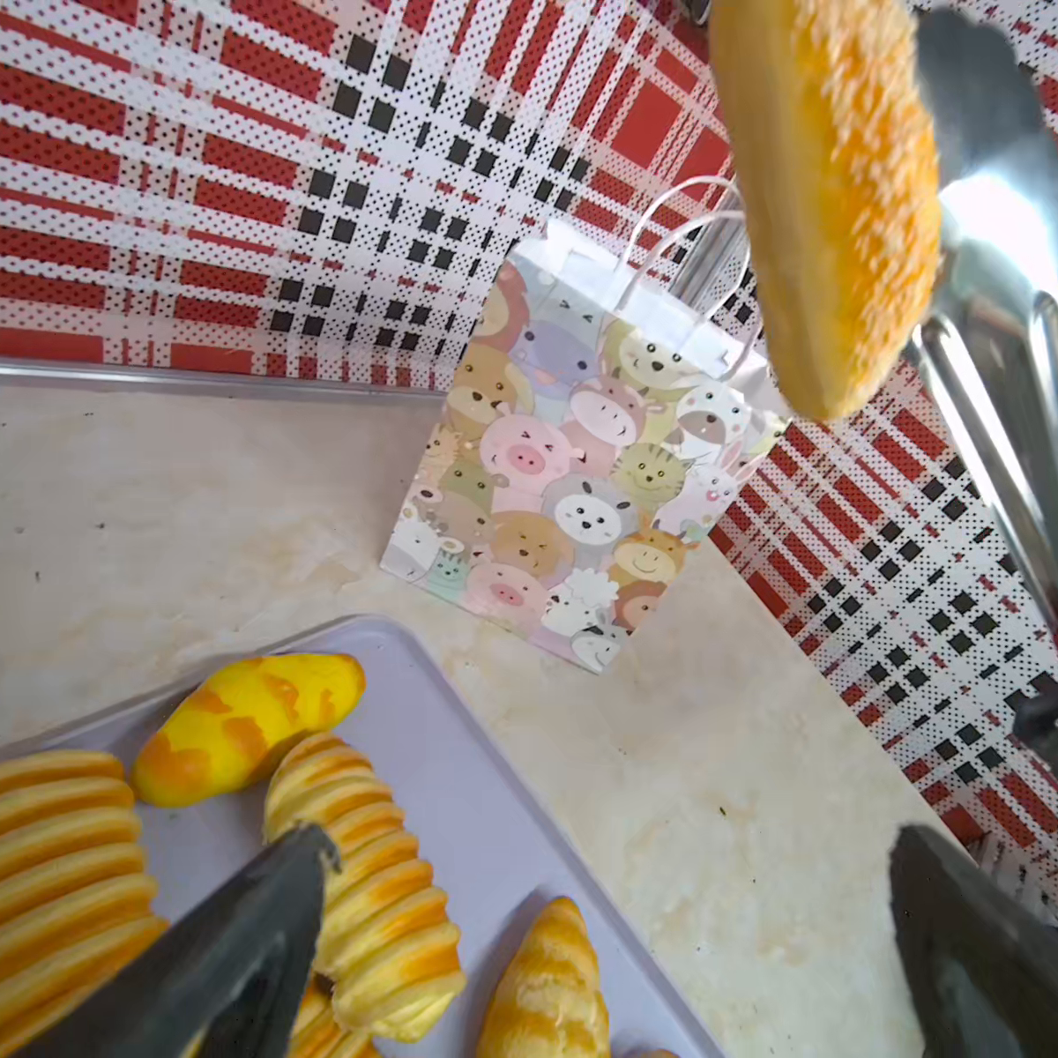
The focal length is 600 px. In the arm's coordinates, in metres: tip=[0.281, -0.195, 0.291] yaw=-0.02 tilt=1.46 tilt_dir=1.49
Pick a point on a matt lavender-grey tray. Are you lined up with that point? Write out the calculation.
Matt lavender-grey tray: pixel (481, 805)
Spot straight below the gripper: below the picture
Error right in the picture ≈ 0.063 m
Error up in the picture ≈ 0.179 m
Picture right, in the arm's axes = (cos(yaw), sin(yaw)) = (cos(-0.02), sin(-0.02)) = (1.000, -0.020)
Picture up, in the arm's axes = (-sin(yaw), cos(yaw)) = (0.020, 1.000)
Move = error right × picture right + error up × picture up = 0.063 × (1.000, -0.020) + 0.179 × (0.020, 1.000) = (0.067, 0.178) m
New position = tip + move = (0.281, -0.195) + (0.067, 0.178) = (0.348, -0.017) m
Length of the move = √(0.067² + 0.178²) = 0.190 m
Lined up (within 0.02 m)? 0.190 ≥ 0.02, so no
